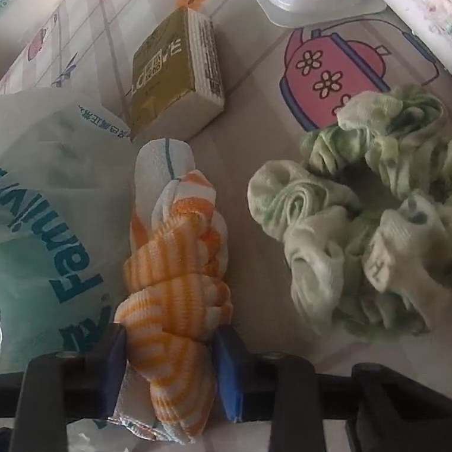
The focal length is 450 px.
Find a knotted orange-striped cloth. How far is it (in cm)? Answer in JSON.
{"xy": [179, 299], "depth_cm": 13.3}
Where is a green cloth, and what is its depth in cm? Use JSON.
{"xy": [370, 272], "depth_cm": 10.3}
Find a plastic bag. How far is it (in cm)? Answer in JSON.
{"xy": [13, 248], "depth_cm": 19.3}
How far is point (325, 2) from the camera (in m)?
0.180
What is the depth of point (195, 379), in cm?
12.7
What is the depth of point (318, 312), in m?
0.113
